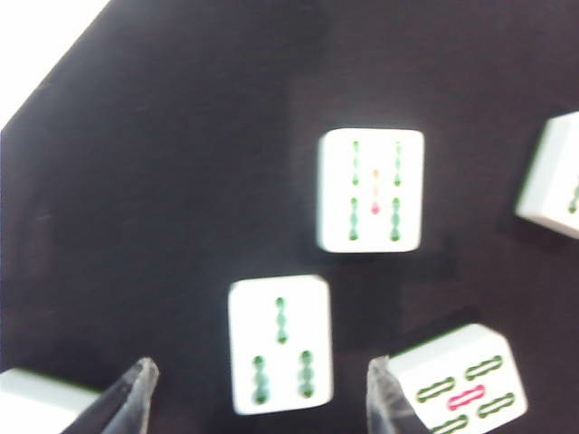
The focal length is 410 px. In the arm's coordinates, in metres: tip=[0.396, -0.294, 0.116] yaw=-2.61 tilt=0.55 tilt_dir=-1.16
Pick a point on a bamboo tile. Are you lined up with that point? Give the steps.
Bamboo tile: at (281, 343)
Where the gripper would land: (260, 332)
Offset right in the image ≈ 0.007 m
Offset up in the image ≈ -0.004 m
Image right, in the arm's axes = (cos(yaw), sin(yaw)) = (cos(-2.61), sin(-2.61)) = (-0.862, -0.507)
Image up, in the arm's axes = (-sin(yaw), cos(yaw)) = (0.507, -0.862)
Move = offset right · image right + offset up · image up = 0.007 · (-0.862, -0.507) + (-0.004) · (0.507, -0.862) = (-0.008, 0.000) m
Goal = tip + move = (0.396, -0.294) + (-0.008, 0.000) = (0.388, -0.294) m
Distance to move = √((-0.008)² + 0.000²) = 0.008 m
Lined up (within 0.02 m)? 0.008 < 0.02, so yes
